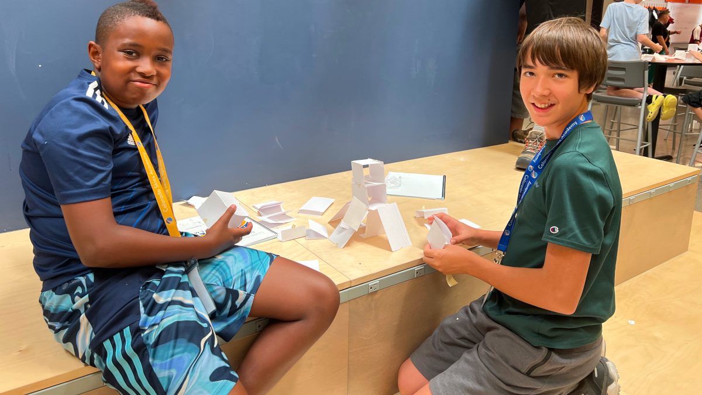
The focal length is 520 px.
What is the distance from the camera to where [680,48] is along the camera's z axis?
6930 millimetres

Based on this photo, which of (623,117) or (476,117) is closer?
(476,117)

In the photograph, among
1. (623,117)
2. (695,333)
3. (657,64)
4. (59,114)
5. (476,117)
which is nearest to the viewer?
(59,114)

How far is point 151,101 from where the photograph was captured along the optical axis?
1.43 m

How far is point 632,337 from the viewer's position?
6.58ft

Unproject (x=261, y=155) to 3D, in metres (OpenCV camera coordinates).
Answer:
(-0.41, -0.19, 2.40)

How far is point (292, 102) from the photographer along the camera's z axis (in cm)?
242

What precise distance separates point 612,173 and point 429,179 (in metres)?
1.33

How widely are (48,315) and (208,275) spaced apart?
354 mm

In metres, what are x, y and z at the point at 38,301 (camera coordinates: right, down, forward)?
(-0.79, 0.26, 1.32)

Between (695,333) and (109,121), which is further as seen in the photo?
(695,333)

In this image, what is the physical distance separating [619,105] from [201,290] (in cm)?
386

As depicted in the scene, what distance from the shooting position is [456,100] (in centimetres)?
302

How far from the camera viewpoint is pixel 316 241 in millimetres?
1820

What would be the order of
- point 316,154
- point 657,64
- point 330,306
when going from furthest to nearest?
point 657,64 > point 316,154 > point 330,306

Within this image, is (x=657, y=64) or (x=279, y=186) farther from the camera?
(x=657, y=64)

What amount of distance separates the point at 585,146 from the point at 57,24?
5.75 feet

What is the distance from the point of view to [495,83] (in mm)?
3156

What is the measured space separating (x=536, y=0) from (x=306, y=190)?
6.21 feet

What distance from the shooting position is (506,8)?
3.06 meters

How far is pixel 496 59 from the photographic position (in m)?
3.11

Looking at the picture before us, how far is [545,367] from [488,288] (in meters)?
0.63

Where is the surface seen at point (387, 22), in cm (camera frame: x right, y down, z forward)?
(18, -88, 262)
